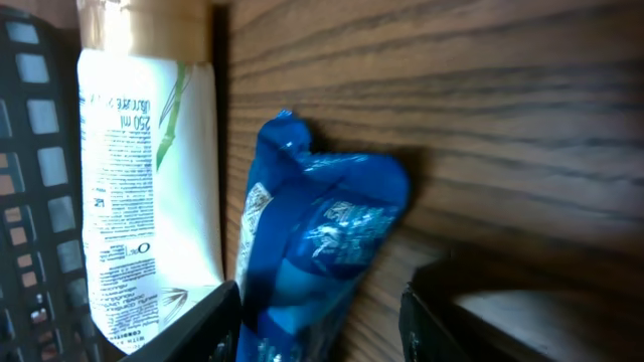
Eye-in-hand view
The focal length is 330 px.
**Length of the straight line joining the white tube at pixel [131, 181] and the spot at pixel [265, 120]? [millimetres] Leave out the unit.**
61

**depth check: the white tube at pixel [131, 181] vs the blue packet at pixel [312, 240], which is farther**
white tube

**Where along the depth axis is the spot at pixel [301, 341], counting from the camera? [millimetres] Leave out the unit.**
86

